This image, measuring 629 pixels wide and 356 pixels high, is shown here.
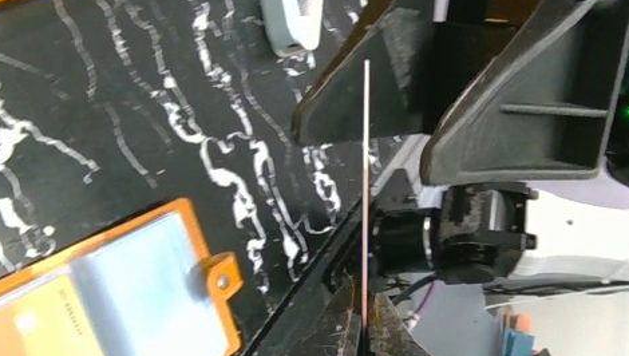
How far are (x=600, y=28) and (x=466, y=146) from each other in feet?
0.233

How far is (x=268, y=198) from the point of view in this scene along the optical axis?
0.439m

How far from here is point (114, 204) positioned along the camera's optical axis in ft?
1.073

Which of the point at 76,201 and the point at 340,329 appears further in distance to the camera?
the point at 76,201

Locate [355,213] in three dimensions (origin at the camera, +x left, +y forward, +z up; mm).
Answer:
(-39, 540, -34)

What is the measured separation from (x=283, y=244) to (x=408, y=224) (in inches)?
5.39

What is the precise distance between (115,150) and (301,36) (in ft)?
0.615

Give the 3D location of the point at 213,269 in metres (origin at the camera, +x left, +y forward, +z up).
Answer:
(0.059, 0.348, -0.055)

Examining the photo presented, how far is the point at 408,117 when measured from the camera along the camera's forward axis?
9.91 inches

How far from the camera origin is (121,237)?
1.025 ft

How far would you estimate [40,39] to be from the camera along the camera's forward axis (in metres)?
0.307

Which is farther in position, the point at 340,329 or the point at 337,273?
the point at 337,273

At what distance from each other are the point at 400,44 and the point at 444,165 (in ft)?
0.266

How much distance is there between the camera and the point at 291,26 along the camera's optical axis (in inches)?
17.88

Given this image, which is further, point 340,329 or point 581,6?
point 581,6

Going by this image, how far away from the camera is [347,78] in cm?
21.7

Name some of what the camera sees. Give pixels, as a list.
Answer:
- card (366, 169)

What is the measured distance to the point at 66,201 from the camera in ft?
0.998
